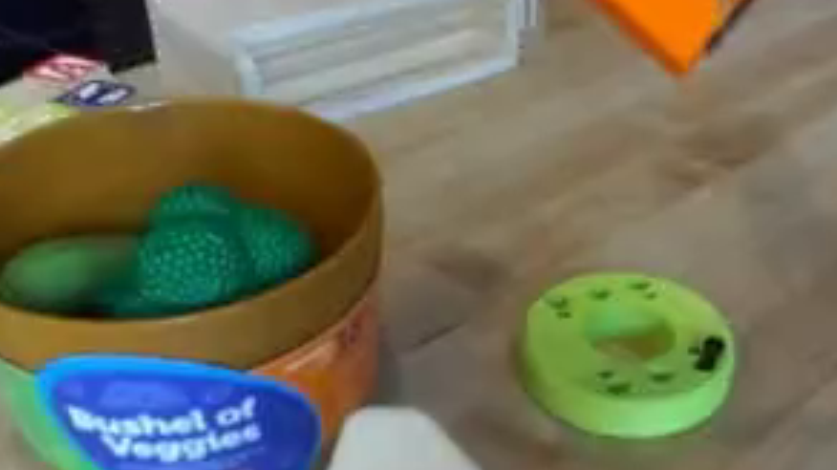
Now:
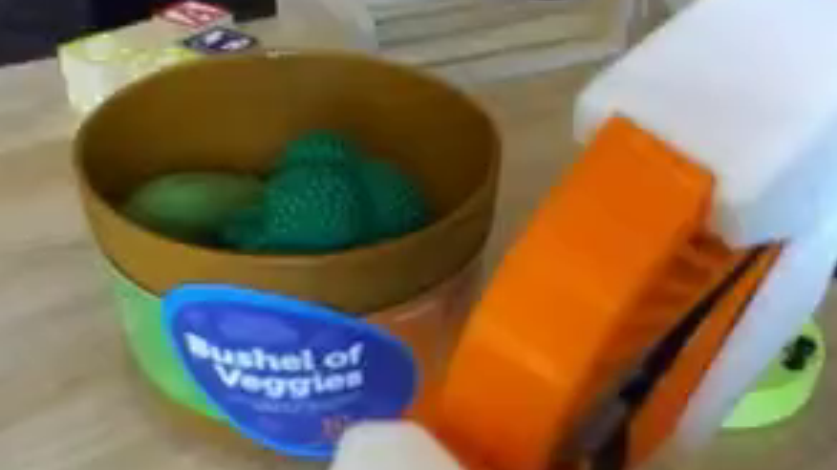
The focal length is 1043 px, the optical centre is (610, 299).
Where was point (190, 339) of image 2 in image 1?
[73, 413]
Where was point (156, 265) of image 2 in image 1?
[26, 341]
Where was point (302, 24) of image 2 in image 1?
[181, 68]
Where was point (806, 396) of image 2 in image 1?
[722, 395]
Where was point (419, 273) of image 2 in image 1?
[307, 319]
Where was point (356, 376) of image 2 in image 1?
[253, 431]
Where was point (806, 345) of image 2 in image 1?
[715, 344]
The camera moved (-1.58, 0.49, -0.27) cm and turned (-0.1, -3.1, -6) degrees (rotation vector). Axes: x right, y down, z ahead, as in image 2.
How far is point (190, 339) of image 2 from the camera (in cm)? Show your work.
In image 1: (73, 413)
Lens distortion: small
With the camera's turn undone = (73, 413) rotated by (0.1, 3.1, 6) degrees = (134, 356)
Shift in x = 134 - 190 = -56 px
Pixels from centre = 134 - 610 = -476 px
Depth = (focal length * move right - pixels from centre * move ahead) / shift = (1043 * (-1.58) - (-476) * (-0.27)) / (-56) = (-1647.94 - 128.52) / (-56) = -1776.46 / (-56) = 31.7 cm
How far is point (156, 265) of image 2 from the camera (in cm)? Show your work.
In image 1: (26, 341)
Lens distortion: small
With the camera's turn undone = (26, 341) rotated by (0.1, 3.1, 6) degrees = (97, 281)
Shift in x = 97 - 156 = -59 px
Pixels from centre = 97 - 610 = -513 px
Depth = (focal length * move right - pixels from centre * move ahead) / shift = (1043 * (-1.58) - (-513) * (-0.27)) / (-59) = (-1647.94 - 138.51) / (-59) = -1786.45 / (-59) = 30.3 cm
